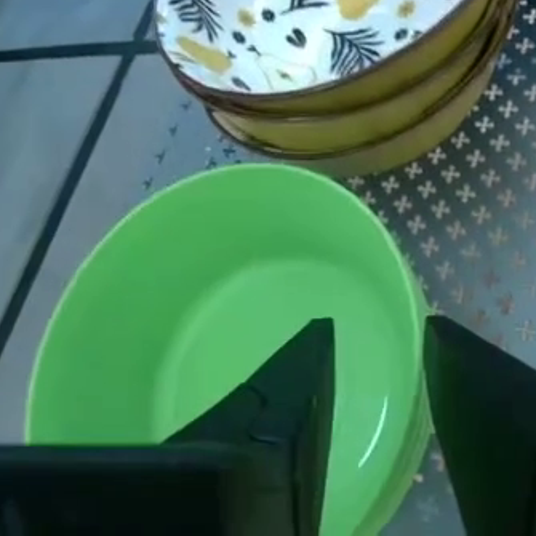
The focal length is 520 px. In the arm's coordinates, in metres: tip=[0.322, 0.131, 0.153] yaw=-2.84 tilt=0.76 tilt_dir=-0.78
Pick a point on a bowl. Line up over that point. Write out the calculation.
Bowl: at (303, 37)
Where the gripper would land: (508, 387)
Error right in the image ≈ -0.048 m
Error up in the image ≈ 0.132 m
Image right, in the arm's axes = (cos(yaw), sin(yaw)) = (cos(-2.84), sin(-2.84)) = (-0.955, -0.297)
Image up, in the arm's axes = (-sin(yaw), cos(yaw)) = (0.297, -0.955)
Move = error right · image right + error up · image up = -0.048 · (-0.955, -0.297) + 0.132 · (0.297, -0.955) = (0.085, -0.112) m
New position = tip + move = (0.322, 0.131) + (0.085, -0.112) = (0.407, 0.019) m
Length of the move = √(0.085² + (-0.112)²) = 0.141 m
Already lined up (within 0.02 m)? 0.141 ≥ 0.02, so no
